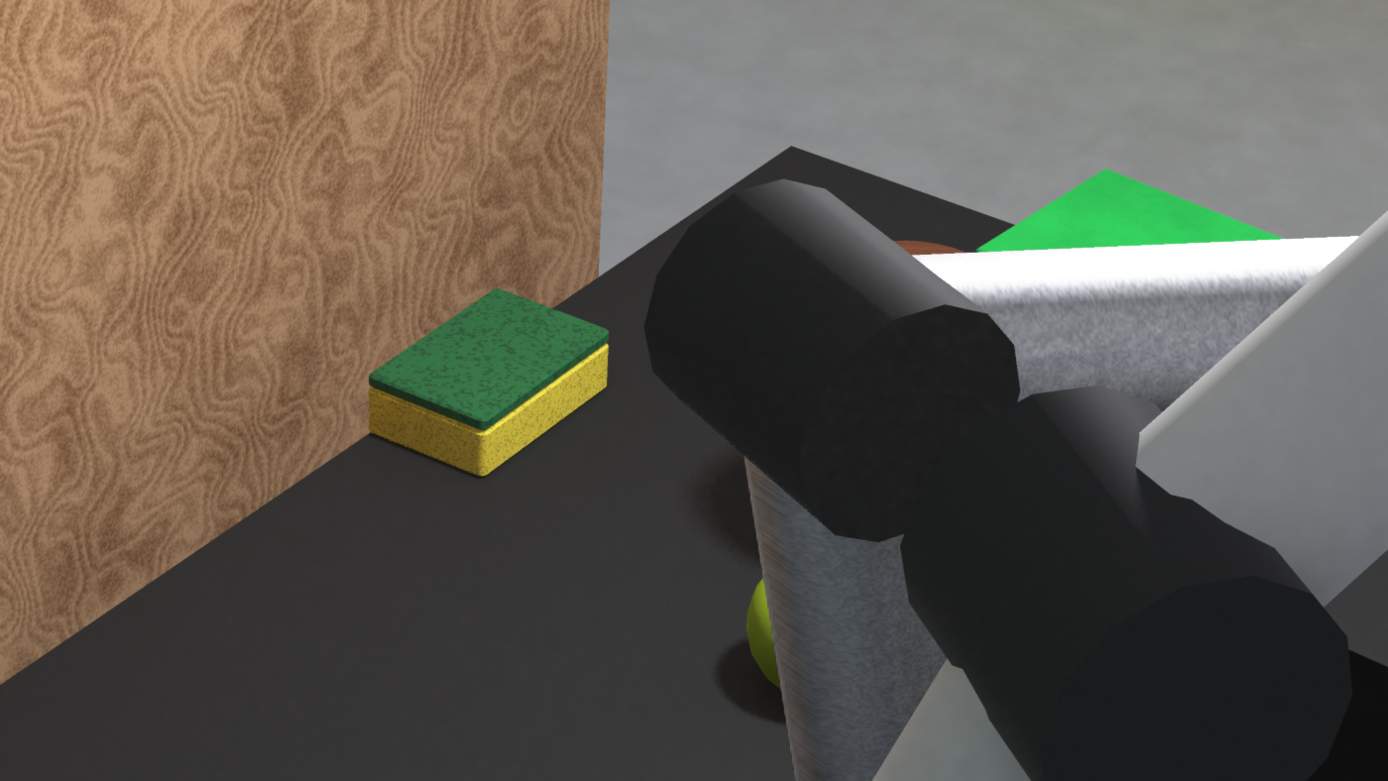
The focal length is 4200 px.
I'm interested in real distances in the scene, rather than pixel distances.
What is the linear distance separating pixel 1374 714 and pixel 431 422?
46.2 centimetres

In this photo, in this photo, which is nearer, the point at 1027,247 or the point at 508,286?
the point at 1027,247

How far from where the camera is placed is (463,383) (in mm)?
1788

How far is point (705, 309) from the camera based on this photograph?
96.3 centimetres

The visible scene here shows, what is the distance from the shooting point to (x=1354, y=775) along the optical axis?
151.8 cm

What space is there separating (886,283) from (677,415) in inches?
34.98

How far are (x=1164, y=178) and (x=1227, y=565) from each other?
8.963ft

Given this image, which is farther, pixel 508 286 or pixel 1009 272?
pixel 508 286

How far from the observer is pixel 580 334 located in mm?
1828

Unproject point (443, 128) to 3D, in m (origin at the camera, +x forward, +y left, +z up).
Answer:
(2.001, 0.119, 0.125)

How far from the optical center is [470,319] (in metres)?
1.834

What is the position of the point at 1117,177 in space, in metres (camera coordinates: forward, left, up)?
(1.886, -0.190, 0.095)

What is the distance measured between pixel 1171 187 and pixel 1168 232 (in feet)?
5.249

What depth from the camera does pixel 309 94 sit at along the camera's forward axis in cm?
189.6

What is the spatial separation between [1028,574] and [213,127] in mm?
1133

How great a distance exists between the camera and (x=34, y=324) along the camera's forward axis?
1.778 m

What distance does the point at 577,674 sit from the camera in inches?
65.41

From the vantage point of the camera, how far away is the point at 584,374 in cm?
182.4

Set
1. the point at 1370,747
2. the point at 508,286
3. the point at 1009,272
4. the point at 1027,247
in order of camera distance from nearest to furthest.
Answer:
the point at 1009,272
the point at 1370,747
the point at 1027,247
the point at 508,286

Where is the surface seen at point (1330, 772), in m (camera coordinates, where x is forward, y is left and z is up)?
(1.525, -0.231, -0.139)

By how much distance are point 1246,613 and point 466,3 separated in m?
1.280

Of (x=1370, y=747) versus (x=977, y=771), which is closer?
(x=977, y=771)

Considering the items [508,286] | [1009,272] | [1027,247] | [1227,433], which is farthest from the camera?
[508,286]
